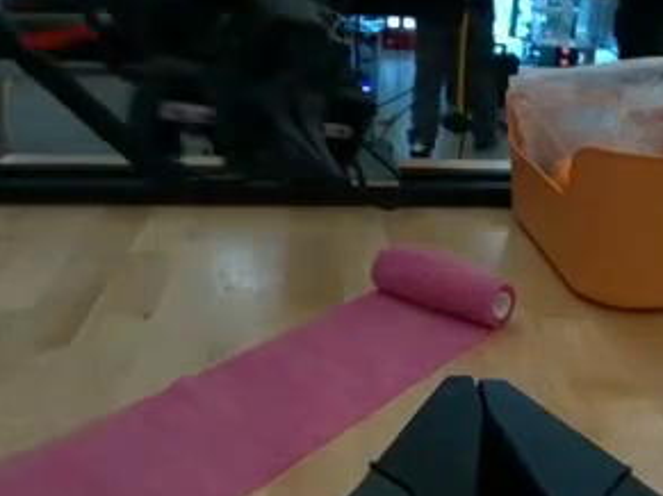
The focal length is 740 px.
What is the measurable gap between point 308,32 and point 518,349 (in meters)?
0.26

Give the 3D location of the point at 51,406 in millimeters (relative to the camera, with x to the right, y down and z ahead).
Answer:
(-151, 86, 414)

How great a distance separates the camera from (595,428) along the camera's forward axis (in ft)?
1.26

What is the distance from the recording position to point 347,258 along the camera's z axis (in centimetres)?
60.8

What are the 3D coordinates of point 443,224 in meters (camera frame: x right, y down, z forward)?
(0.105, -0.022, 0.685)

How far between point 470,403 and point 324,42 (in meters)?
0.47

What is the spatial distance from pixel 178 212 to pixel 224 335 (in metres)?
0.25

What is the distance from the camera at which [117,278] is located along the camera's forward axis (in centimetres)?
56.9

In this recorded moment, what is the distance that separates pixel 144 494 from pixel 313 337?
0.548 ft

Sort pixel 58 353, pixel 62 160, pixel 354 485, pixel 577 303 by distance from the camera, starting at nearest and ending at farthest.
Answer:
pixel 354 485, pixel 58 353, pixel 577 303, pixel 62 160

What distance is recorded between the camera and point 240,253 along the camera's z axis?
0.62 m

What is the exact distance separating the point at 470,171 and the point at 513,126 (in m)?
0.14

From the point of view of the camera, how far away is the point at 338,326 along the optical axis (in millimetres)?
496

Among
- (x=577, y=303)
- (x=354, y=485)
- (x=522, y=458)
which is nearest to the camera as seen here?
(x=522, y=458)

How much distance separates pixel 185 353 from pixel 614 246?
295 mm

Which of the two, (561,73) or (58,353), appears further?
(561,73)

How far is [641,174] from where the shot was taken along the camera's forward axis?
468 mm

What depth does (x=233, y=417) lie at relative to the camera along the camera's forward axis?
401 millimetres

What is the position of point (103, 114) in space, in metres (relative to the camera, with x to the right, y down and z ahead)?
(-0.209, -0.123, 0.716)

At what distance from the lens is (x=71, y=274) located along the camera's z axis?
22.74 inches

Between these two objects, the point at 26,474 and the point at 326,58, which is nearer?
the point at 26,474

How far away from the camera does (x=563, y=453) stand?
7.6cm

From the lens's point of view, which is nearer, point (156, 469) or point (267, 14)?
point (156, 469)
